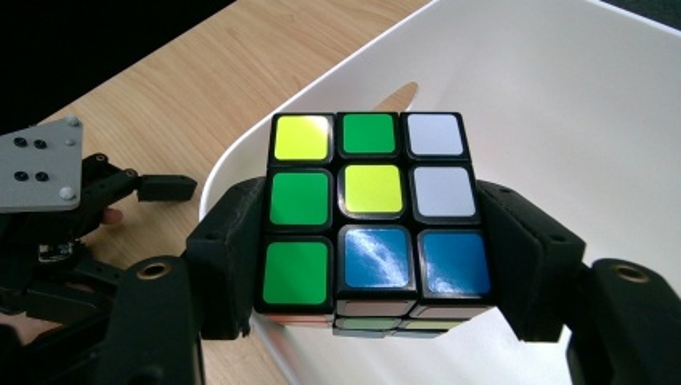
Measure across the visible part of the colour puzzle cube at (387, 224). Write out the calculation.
Physical size ≈ 5.5 cm
Opposite edges: (264, 224), (481, 224)
Size in pixels = 481 - 264 = 217 px
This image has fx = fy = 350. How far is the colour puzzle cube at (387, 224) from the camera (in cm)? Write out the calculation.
Distance from the camera = focal length * physical size / size in pixels = 350 * 5.5 / 217 = 8.9 cm
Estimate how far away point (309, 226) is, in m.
0.089
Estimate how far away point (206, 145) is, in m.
0.318
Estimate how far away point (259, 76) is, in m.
0.350
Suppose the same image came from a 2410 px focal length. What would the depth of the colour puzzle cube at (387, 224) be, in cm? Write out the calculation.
Distance from the camera = focal length * physical size / size in pixels = 2410 * 5.5 / 217 = 61.1 cm
